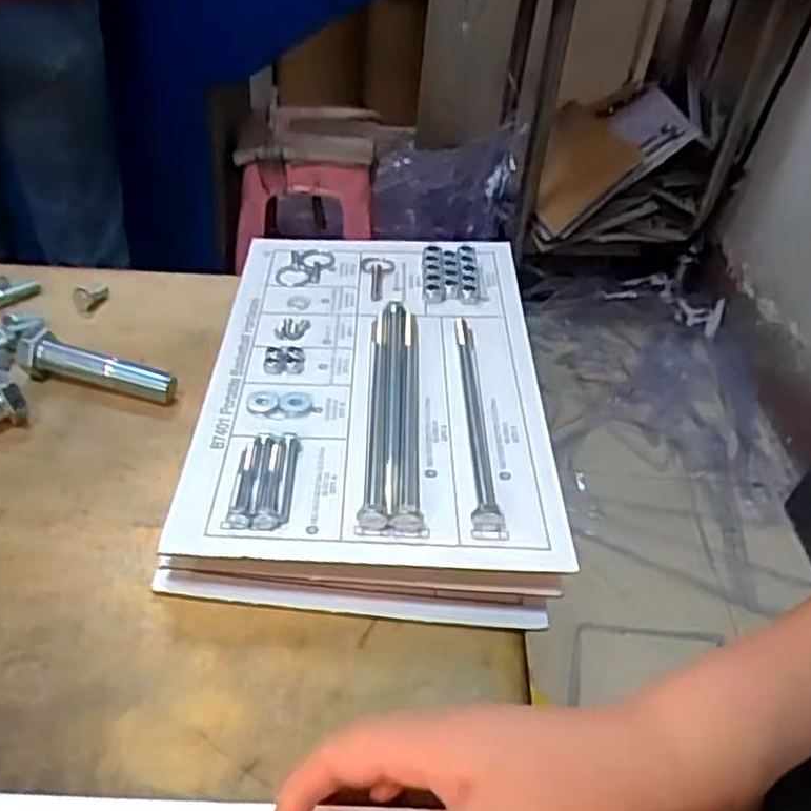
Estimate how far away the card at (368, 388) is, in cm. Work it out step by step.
Edge pixels: (159, 546), (575, 549)
Real span ≈ 29.4 cm
Span in the image = √((575 − 159)² + (549 − 546)²) = 416 px
Focal length ≈ 780 px
Distance from the camera = focal length × real span / span in the image = 780 × 29.4 / 416 = 55.1 cm
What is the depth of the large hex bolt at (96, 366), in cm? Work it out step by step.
Edge pixels: (16, 348), (177, 383)
Real span ≈ 12.5 cm
Span in the image = √((177 − 16)² + (383 − 348)²) = 165 px
Distance from the camera = focal length × real span / span in the image = 780 × 12.5 / 165 = 59.1 cm
